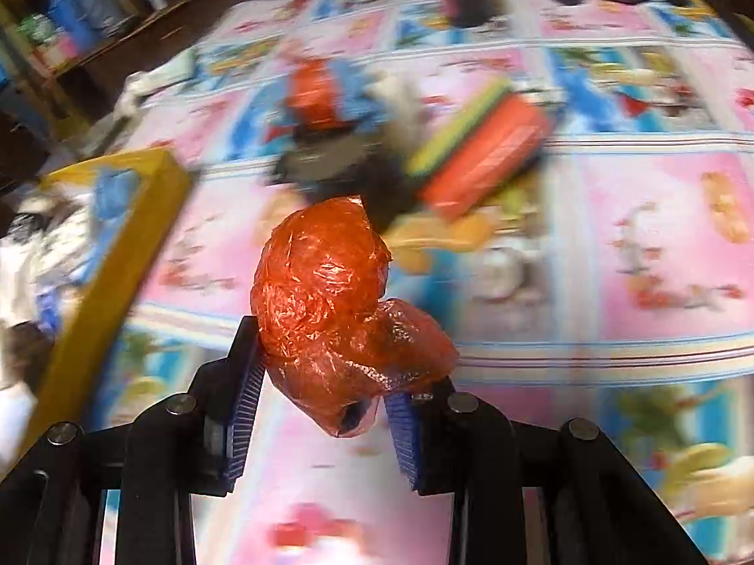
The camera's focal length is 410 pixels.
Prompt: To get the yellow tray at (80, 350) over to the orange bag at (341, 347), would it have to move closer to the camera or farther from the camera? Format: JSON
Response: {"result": "closer"}

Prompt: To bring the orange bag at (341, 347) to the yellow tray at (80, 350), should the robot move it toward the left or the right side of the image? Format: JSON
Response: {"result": "left"}

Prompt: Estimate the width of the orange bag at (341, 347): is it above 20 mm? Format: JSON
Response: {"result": true}

